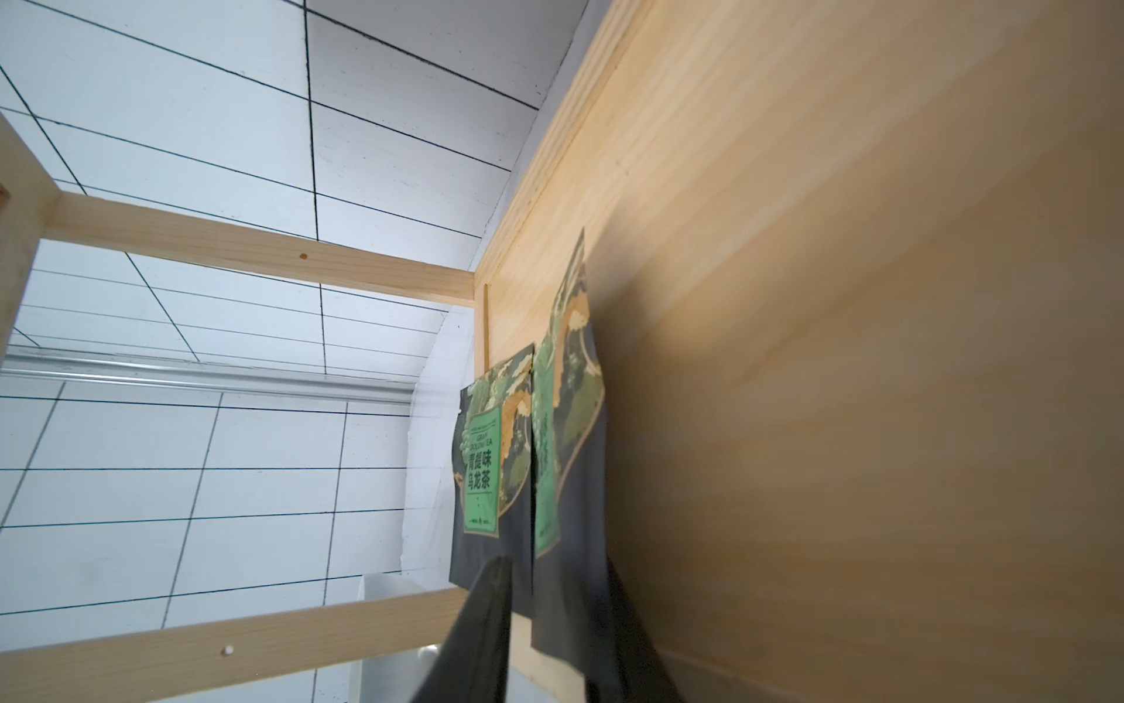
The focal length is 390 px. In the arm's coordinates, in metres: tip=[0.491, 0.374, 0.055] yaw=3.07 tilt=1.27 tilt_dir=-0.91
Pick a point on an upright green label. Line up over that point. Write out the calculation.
Upright green label: pixel (482, 472)
Going straight down, the gripper lands at: (551, 576)
Gap right in the image: about -0.075 m
Gap up in the image: about 0.027 m
Image right, in the arm's axes = (cos(yaw), sin(yaw)) = (cos(3.07), sin(3.07)) = (-0.997, 0.072)
Image up, in the arm's axes = (-sin(yaw), cos(yaw)) = (-0.072, -0.997)
Move = gap right * image right + gap up * image up = -0.075 * (-0.997, 0.072) + 0.027 * (-0.072, -0.997) = (0.073, -0.032) m
Target = tip + move = (0.491, 0.374) + (0.073, -0.032) = (0.564, 0.342) m
Length of the move = sqrt(0.073^2 + (-0.032)^2) = 0.080 m
Lined up before moving (within 0.02 m)? 0.080 >= 0.02, so no
